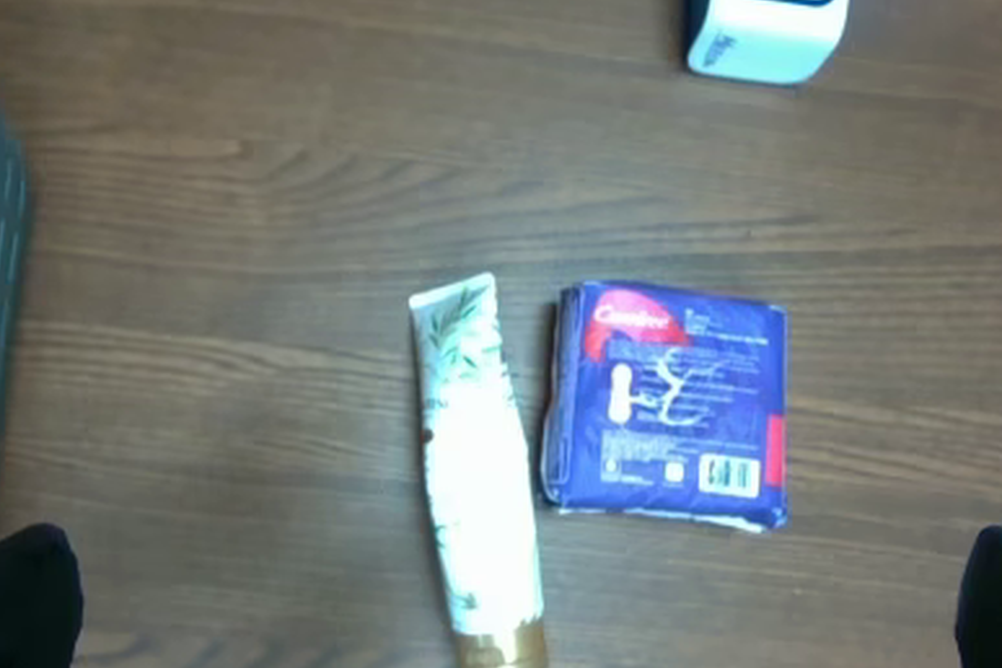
(1) Going by the photo, to move the tissue pack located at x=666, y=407 to where the tube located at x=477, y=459 is, would you go right or left?
Solution: left
(2) width of the tissue pack less than 81 mm? True or false?
Solution: false
